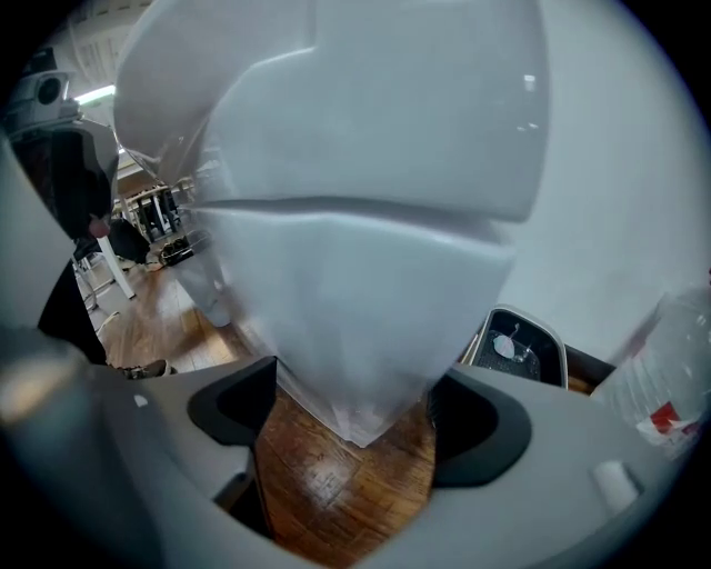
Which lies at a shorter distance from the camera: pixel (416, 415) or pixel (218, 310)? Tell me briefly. pixel (416, 415)
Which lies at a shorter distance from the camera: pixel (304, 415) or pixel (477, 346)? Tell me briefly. pixel (477, 346)
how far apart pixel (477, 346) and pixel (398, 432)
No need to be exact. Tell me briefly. roughly 9in
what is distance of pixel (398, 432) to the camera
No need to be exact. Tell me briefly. About 10in.
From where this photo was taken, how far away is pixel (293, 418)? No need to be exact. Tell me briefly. 11in.
